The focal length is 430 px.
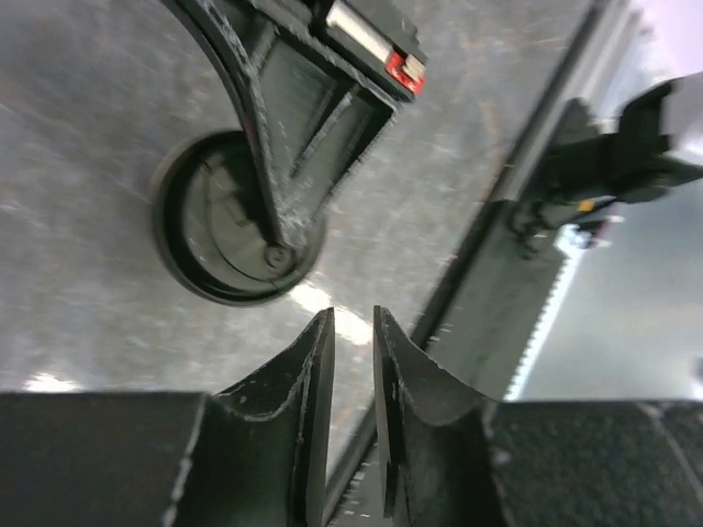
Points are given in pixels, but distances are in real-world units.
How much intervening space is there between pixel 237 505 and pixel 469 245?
0.407 metres

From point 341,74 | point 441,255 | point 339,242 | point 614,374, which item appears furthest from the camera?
point 614,374

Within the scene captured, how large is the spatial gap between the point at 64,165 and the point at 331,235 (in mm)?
184

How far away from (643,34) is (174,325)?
0.705 m

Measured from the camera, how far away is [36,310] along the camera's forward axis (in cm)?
25.1

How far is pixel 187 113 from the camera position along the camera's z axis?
29.6 cm

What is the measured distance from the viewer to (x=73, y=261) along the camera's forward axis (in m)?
0.260

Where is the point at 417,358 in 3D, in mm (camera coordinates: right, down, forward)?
(14, 21, 98)

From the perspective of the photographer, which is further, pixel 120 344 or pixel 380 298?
pixel 380 298

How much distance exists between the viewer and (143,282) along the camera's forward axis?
0.279 meters

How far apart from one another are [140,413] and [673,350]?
75.0cm

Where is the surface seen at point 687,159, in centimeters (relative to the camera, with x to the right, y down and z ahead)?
(26.5, -8.5, 34.3)

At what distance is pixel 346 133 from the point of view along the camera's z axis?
18.7cm

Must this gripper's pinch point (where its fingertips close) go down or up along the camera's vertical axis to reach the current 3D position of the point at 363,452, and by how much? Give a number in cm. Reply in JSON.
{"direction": "down", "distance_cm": 13.8}

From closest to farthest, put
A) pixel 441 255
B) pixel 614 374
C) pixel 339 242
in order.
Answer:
pixel 339 242 → pixel 441 255 → pixel 614 374

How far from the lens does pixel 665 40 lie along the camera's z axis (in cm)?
60.3

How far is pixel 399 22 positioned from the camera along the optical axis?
15.9 centimetres

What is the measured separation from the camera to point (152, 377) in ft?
0.919

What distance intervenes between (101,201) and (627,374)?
609mm

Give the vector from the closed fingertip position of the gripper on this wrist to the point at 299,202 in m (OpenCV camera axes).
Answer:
(-0.024, -0.046, 0.043)

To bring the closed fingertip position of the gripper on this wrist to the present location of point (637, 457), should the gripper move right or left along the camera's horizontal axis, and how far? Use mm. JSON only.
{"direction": "right", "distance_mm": 22}

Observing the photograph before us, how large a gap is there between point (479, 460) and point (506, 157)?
0.466 metres

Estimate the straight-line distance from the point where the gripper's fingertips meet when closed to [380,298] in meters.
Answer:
0.221

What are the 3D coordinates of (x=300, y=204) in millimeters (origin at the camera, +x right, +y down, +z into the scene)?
(-26, -27, 193)

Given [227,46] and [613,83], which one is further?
[613,83]

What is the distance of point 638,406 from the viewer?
3.3cm

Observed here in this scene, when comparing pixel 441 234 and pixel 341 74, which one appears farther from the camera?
pixel 441 234
